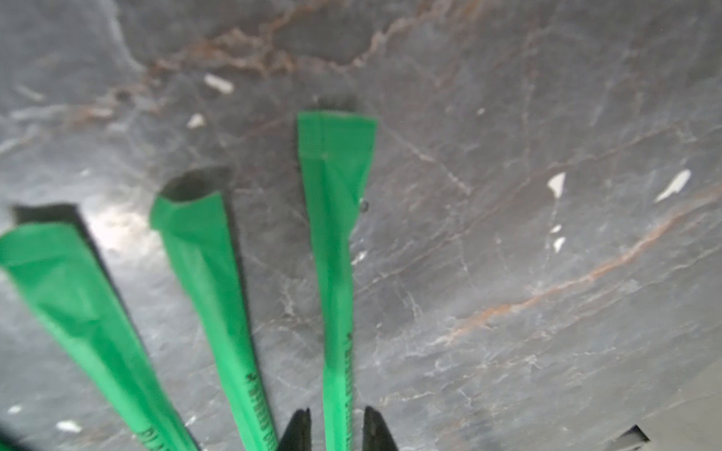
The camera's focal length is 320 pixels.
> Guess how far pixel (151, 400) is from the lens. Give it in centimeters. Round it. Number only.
9
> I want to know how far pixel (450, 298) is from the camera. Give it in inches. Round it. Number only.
4
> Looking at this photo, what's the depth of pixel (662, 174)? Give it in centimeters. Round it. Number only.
10
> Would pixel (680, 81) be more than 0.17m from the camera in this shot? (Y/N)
N
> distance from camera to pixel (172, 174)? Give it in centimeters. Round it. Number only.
6
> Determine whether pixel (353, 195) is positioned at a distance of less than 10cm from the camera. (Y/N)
Y
